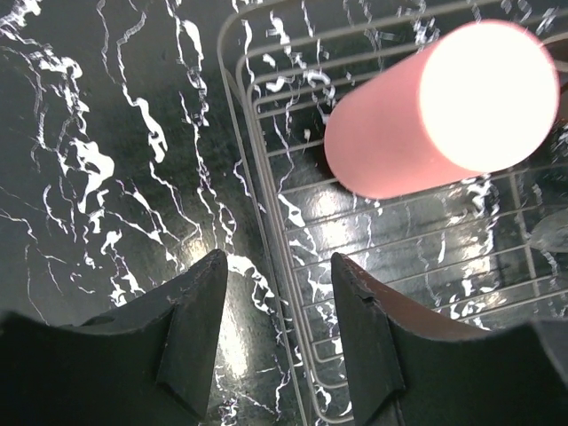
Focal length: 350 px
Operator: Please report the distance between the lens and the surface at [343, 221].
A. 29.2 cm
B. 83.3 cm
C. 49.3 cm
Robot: A.
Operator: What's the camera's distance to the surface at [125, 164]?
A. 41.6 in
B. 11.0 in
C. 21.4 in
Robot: B.
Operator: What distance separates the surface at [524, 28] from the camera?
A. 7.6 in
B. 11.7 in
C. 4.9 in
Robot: B.
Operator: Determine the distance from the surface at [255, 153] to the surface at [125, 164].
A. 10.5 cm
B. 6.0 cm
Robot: A.
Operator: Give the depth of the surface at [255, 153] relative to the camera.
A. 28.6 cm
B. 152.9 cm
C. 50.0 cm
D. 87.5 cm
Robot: A.
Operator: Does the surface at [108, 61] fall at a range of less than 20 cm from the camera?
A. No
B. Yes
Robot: A.
